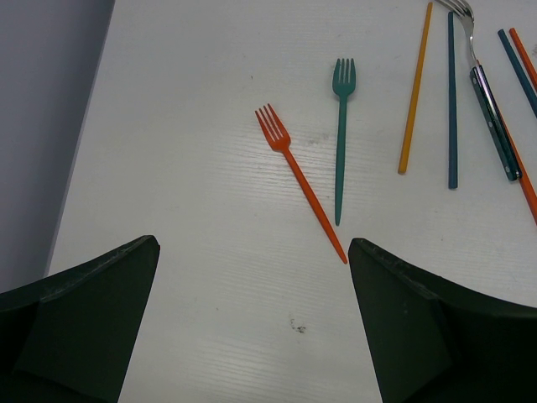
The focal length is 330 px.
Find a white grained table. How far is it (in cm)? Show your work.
Location: (168, 126)
Opposite edges: (65, 201), (525, 201)
Span in pixels = 525 - 65 = 460 px
True span ≈ 47.1 cm
Depth = focal length × true span / span in pixels = 330 × 47.1 / 460 = 33.8 cm
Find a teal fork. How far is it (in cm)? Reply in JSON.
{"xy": [340, 143], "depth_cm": 32.9}
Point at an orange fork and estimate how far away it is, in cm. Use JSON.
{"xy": [306, 189], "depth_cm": 32.4}
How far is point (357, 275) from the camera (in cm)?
13.8
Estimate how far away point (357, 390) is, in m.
0.291
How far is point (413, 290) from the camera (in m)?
0.086
